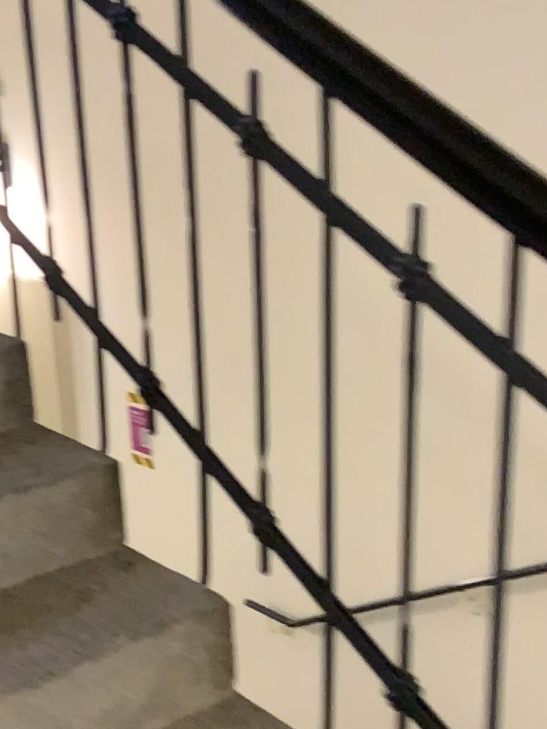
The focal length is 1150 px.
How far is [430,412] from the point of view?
376 centimetres

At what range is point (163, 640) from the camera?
65.4 inches

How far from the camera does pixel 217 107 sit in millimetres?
1449

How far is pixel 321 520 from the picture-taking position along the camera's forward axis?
65.4 inches

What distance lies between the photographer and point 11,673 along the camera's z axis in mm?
1536

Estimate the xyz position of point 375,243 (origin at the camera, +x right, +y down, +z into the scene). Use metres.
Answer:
(0.13, -0.15, 1.42)

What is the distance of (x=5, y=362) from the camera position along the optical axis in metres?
2.13

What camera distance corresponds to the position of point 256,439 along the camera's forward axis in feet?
5.51

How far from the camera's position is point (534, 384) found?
124 cm

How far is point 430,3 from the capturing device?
3684 mm

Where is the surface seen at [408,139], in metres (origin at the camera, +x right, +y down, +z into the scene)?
(0.15, -0.25, 1.30)
